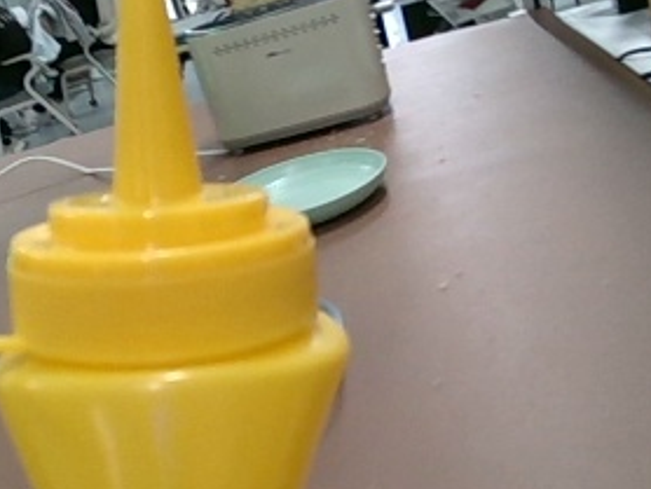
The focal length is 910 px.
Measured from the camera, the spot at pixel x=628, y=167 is 85.1 centimeters away.
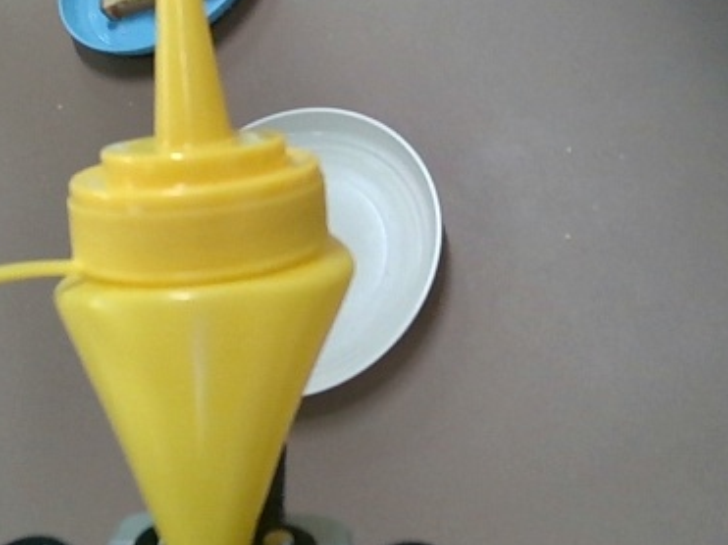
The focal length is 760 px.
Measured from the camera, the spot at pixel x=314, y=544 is 12.2 centimeters away.
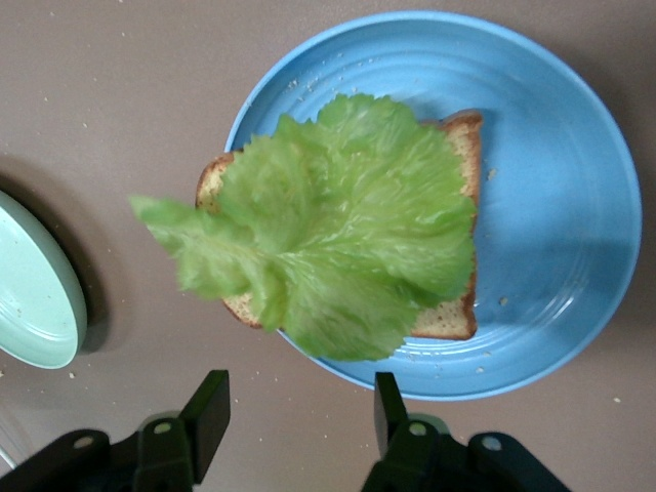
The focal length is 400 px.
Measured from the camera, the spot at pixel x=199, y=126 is 23.8 centimeters away.
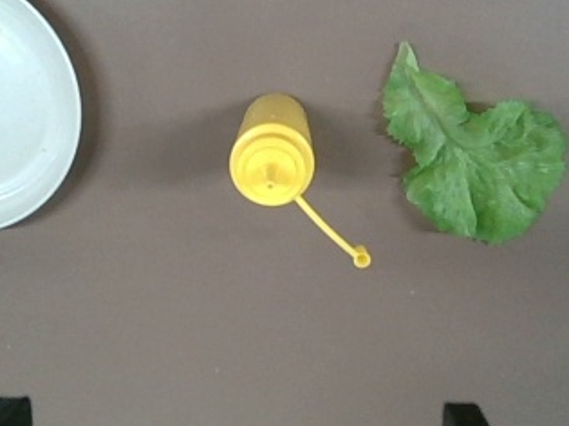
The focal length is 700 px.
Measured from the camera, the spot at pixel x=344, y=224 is 55.1 centimeters away.
